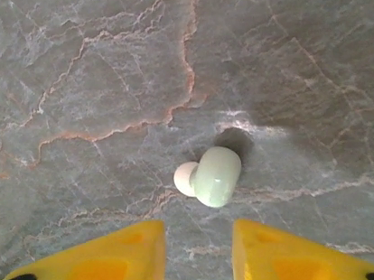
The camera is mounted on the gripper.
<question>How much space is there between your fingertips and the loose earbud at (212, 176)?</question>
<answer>It measures 2.6 centimetres.</answer>
